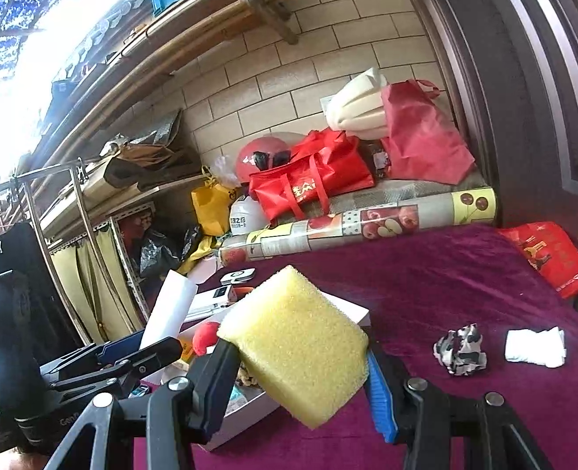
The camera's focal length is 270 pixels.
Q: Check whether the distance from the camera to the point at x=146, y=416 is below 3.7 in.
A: yes
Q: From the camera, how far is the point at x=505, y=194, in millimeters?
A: 633
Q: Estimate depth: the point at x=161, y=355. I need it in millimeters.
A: 161
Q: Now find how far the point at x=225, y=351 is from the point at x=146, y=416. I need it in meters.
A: 0.039
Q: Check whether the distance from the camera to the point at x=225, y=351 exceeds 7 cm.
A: yes
